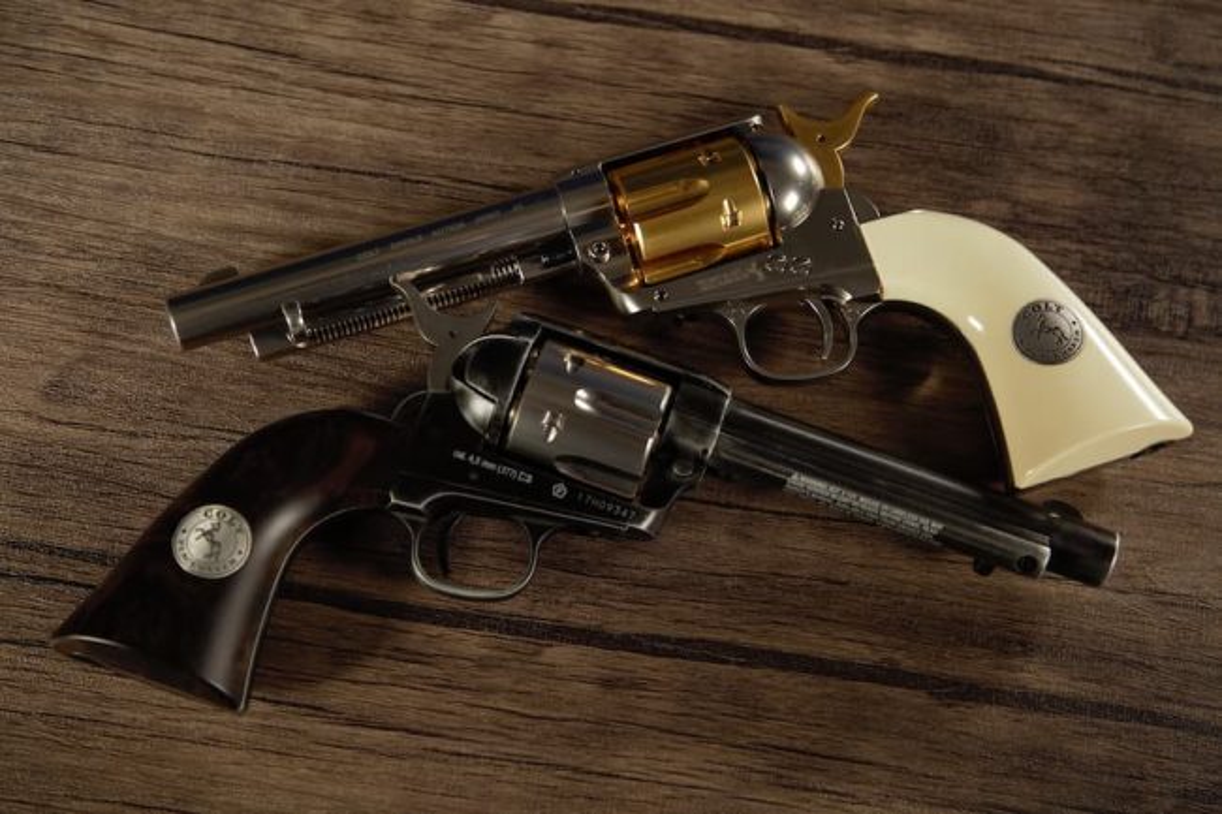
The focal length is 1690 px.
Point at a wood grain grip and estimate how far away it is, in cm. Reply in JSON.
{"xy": [237, 602], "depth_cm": 43.1}
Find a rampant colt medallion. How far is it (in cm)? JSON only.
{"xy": [211, 542], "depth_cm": 43.0}
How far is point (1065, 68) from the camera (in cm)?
51.3
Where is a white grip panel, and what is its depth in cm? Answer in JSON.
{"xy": [1018, 384], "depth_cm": 45.9}
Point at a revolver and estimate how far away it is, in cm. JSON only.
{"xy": [521, 470], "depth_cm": 44.6}
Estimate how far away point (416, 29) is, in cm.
49.9
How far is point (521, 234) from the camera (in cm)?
45.4
